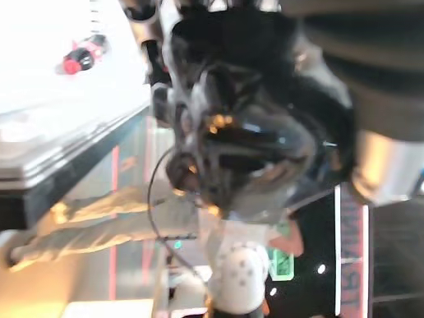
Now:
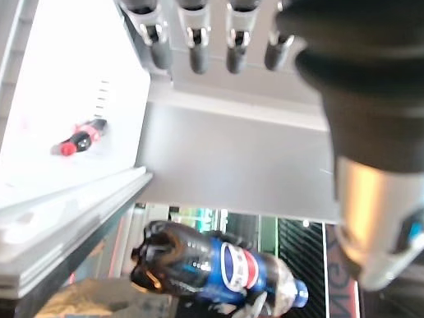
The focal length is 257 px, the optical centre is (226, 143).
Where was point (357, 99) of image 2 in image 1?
on the gripper
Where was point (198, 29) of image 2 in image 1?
moved
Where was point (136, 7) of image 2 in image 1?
on the gripper
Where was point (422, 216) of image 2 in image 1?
moved
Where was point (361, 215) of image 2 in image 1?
moved
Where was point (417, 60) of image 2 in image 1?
on the gripper
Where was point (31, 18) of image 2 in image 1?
out of view
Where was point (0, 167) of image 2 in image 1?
out of view
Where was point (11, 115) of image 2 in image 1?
out of view
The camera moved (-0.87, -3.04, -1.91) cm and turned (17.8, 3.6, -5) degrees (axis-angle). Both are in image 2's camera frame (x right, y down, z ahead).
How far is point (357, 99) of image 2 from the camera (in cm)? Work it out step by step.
Match in image 1: it moves with the camera, so can't triangulate
Depth by eye: about 6.3 cm
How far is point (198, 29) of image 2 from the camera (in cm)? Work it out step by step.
Match in image 1: it moved, so can't triangulate
Depth by eye: about 16.4 cm
